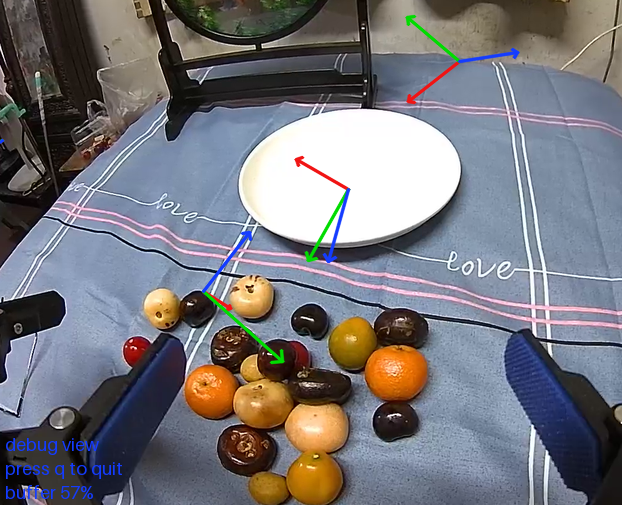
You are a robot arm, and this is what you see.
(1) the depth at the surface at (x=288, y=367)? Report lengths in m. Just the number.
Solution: 0.274
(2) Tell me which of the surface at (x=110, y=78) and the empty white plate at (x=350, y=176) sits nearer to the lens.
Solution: empty white plate at (x=350, y=176)
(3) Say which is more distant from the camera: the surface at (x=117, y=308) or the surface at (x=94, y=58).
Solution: surface at (x=94, y=58)
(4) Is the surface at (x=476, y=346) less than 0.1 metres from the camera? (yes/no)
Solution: no
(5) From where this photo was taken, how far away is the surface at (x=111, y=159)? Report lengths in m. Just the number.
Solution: 0.579
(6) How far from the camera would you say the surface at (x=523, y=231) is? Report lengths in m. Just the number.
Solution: 0.352
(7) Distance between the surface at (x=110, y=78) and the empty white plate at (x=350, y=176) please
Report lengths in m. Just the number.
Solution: 1.078
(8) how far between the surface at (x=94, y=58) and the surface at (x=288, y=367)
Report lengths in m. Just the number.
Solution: 1.755
